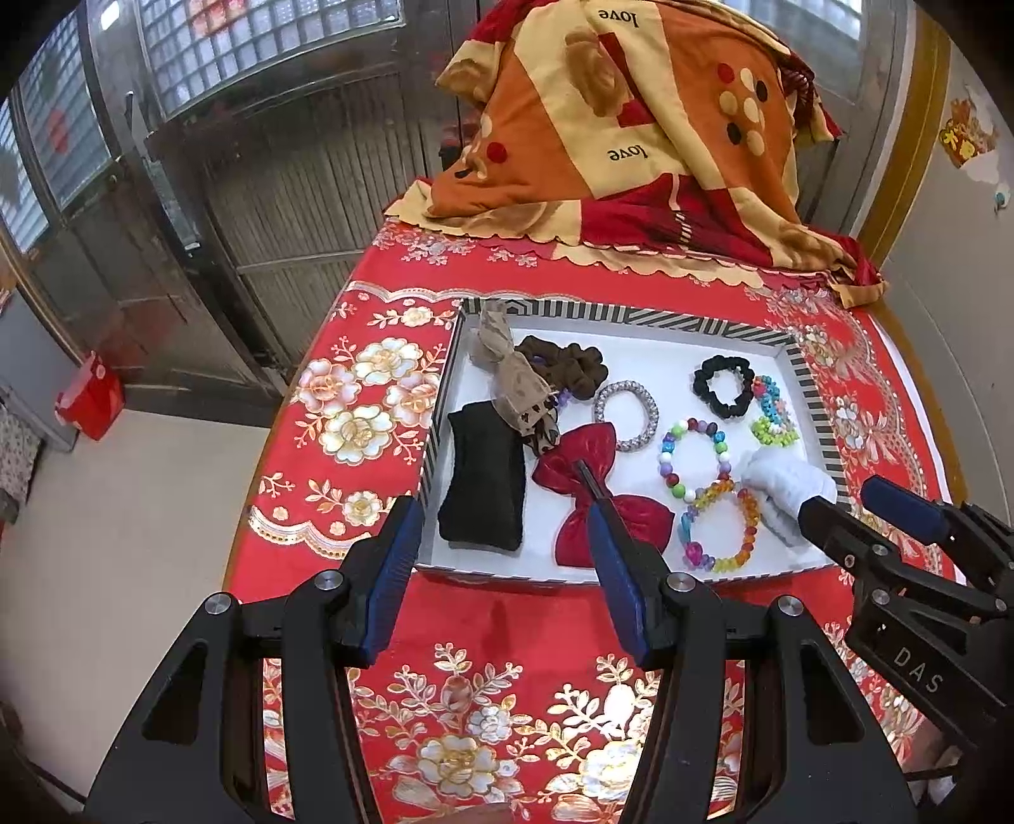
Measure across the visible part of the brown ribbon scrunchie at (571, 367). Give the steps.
Real size ≈ 7.4 cm
Opposite edges: (520, 345), (604, 380)
Size in the image = sqrt((604 - 520)^2 + (380 - 345)^2) = 91 px
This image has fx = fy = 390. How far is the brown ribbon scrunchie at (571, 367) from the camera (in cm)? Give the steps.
Depth = focal length * real size / size in the image = 390 * 7.4 / 91 = 31.7 cm
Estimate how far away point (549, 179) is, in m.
0.441
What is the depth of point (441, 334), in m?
0.361
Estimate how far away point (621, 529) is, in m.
0.100
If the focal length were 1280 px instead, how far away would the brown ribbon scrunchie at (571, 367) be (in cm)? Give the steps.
Depth = focal length * real size / size in the image = 1280 * 7.4 / 91 = 104.1 cm
